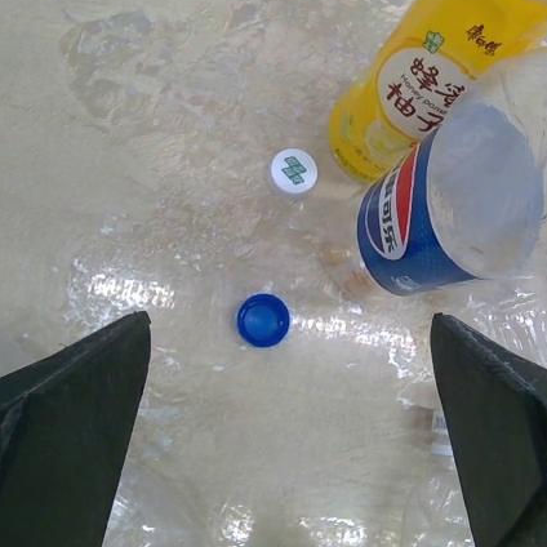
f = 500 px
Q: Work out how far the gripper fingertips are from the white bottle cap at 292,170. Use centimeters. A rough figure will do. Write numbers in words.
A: Seventeen centimetres
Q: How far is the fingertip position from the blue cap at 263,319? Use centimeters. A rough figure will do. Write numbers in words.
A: Fifteen centimetres
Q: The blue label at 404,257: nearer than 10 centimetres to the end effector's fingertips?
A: Yes
